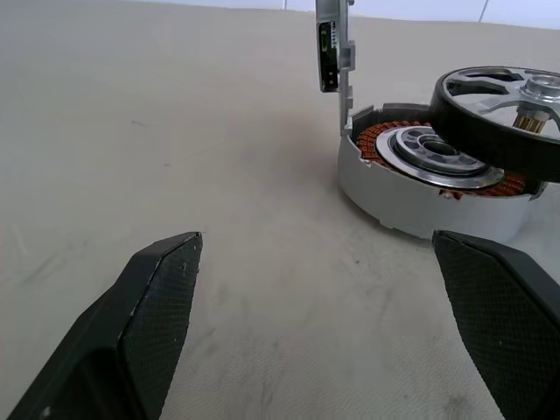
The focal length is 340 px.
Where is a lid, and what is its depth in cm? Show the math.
Location: (335, 48)
Opposite edges: (319, 67), (354, 66)
Span in pixels = √((354 − 319)² + (67 − 66)²) = 35 px
True span ≈ 1.4 cm
Depth = focal length × true span / span in pixels = 340 × 1.4 / 35 = 13.6 cm
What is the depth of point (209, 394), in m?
0.10
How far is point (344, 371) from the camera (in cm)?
10.3
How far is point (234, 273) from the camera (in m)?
0.13
